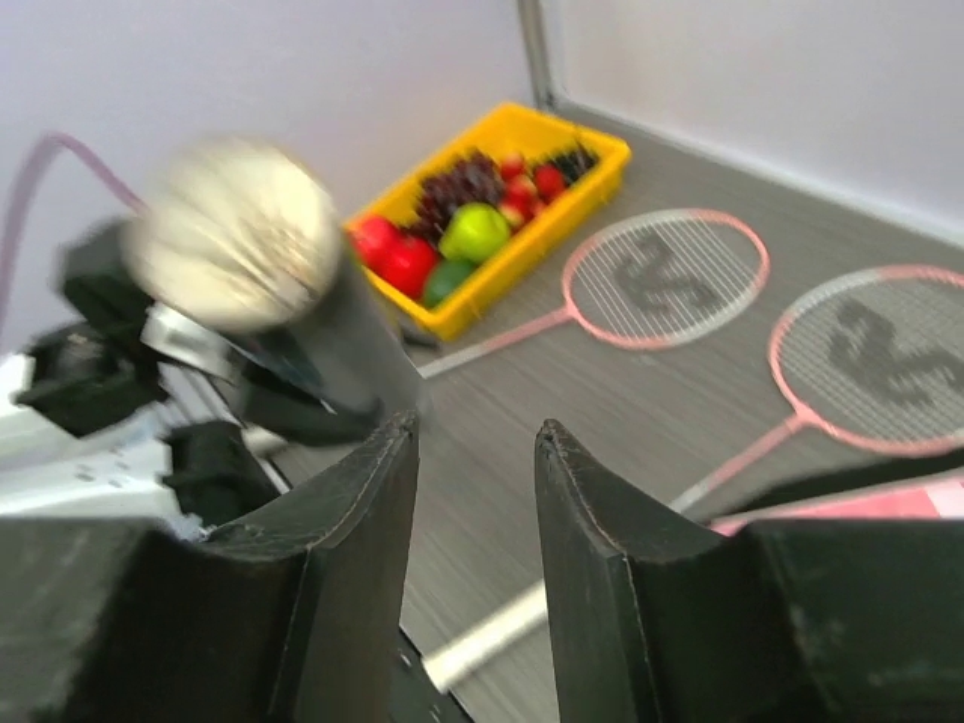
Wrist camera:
The lateral correction needed for the shuttlecock is to the left.
In the pointing direction, the distance still to close between the jaws and the shuttlecock is 7 cm.
